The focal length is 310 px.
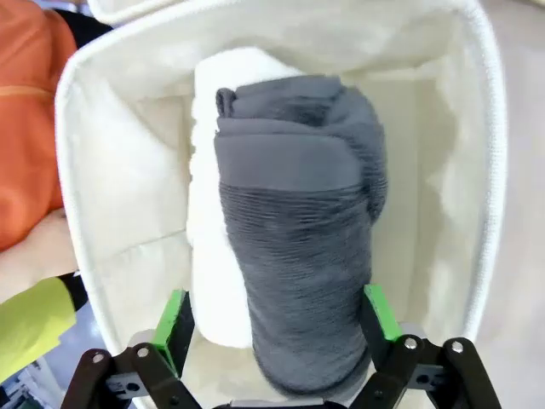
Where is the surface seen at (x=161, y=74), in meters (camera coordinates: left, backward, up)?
(0.070, -0.176, 0.086)

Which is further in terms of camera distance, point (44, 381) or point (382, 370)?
point (44, 381)

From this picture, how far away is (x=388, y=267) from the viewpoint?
245 millimetres

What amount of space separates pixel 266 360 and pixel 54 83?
0.41 metres

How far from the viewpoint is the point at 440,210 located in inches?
7.70

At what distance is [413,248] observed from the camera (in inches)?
9.23

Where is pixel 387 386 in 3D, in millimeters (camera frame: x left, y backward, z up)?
(-33, -74, -50)

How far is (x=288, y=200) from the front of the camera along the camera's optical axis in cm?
11.8

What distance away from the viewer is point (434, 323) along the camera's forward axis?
18.5 cm

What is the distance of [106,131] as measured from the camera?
177mm

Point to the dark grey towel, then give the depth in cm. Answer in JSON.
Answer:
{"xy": [297, 256], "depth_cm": 12.6}

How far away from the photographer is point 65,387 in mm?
2354

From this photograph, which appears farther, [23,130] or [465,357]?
[23,130]

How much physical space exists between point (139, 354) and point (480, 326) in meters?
0.30

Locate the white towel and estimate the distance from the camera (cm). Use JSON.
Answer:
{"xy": [214, 282], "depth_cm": 19.9}

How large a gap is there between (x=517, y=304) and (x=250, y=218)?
0.28 meters

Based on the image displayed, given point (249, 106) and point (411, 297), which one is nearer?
point (249, 106)

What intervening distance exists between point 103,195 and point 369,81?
20.5cm

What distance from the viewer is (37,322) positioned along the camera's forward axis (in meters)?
1.07
